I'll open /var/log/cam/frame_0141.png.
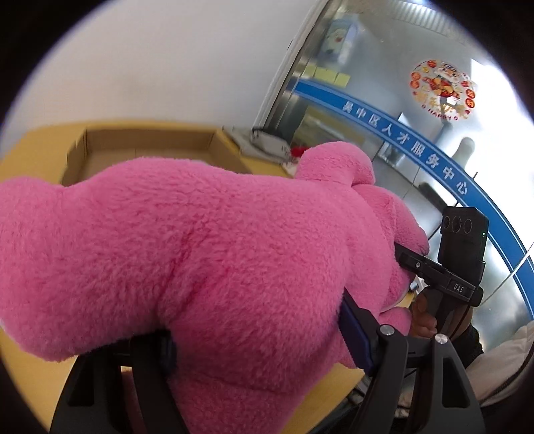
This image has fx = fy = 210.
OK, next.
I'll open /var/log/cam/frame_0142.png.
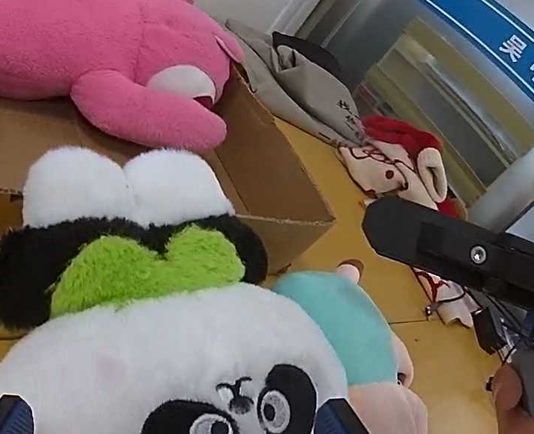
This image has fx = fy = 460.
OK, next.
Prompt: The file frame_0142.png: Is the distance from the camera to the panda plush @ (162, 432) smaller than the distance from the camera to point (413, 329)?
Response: yep

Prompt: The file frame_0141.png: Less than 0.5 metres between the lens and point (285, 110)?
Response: nope

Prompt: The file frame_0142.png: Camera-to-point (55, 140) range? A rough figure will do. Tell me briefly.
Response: 0.35 metres.

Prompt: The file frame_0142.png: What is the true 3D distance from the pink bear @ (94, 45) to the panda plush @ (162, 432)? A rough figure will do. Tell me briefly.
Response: About 0.33 metres, straight-line.

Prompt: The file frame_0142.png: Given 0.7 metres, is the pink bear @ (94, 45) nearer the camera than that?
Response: yep

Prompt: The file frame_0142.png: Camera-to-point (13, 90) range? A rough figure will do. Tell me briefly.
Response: I'd say 0.33 metres.

